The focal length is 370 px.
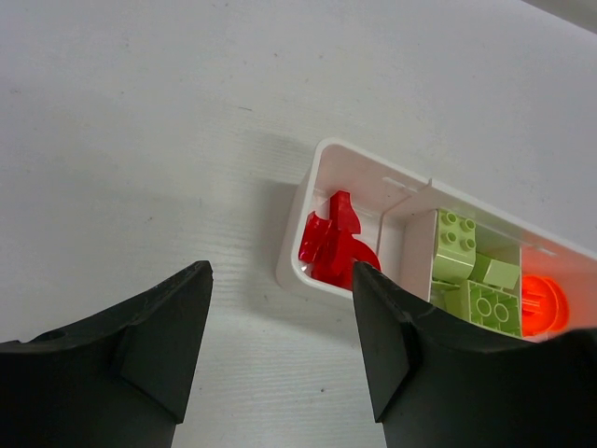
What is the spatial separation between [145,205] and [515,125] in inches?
15.84

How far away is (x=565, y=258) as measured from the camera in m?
0.302

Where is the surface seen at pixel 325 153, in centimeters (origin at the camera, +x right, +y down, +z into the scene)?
(1.6, -5.0, 24.0)

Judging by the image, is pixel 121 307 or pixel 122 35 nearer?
pixel 121 307

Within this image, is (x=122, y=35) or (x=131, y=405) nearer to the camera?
(x=131, y=405)

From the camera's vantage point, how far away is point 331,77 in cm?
33.1

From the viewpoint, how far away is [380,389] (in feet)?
0.336

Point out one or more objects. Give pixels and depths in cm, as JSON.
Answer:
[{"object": "red legos", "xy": [336, 247], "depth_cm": 25.4}]

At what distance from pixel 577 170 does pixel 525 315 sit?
236 mm

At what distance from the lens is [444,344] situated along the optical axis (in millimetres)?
64

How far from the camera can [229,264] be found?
0.249m

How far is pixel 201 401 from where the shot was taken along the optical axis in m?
0.219

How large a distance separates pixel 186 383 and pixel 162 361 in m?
0.025

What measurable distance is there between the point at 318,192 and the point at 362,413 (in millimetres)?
163

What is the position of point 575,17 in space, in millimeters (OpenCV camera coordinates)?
(412, -318, 544)

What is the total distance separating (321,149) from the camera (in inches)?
9.04

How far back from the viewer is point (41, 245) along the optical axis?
0.211 meters

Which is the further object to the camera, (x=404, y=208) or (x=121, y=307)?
(x=404, y=208)
